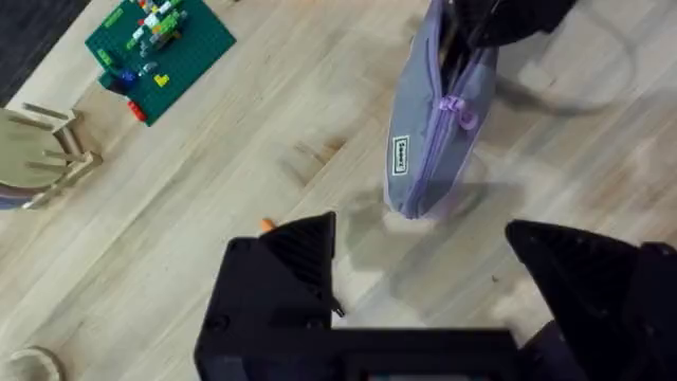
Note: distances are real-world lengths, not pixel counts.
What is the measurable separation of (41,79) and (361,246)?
51.2 centimetres

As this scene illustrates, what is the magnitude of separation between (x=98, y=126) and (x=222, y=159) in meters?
0.191

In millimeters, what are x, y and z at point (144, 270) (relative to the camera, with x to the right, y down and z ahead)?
(-247, 98, 498)

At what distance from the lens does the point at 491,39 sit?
288 millimetres

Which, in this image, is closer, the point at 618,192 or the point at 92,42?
the point at 618,192

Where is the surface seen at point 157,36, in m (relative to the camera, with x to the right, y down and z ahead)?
(-0.222, -0.197, 0.480)

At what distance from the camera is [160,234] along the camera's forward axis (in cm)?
49.6

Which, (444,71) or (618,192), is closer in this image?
(444,71)

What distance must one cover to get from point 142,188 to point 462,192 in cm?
40.1

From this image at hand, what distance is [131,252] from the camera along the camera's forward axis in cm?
50.3

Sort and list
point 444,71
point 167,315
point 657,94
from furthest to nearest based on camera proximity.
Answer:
1. point 167,315
2. point 657,94
3. point 444,71

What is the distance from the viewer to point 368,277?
43.9 cm

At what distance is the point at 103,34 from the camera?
525 millimetres

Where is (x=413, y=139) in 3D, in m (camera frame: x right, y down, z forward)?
(0.073, -0.052, 0.362)

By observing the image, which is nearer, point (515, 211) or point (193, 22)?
point (515, 211)

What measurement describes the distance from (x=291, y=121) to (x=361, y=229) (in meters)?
0.155

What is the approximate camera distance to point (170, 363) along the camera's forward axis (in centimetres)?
48.4

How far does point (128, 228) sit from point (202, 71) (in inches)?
8.90

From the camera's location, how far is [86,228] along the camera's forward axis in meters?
0.519

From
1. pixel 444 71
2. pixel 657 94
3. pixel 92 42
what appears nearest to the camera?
pixel 444 71

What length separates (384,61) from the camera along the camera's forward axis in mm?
448

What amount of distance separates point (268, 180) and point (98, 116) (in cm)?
26.2

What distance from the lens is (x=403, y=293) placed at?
43.0cm
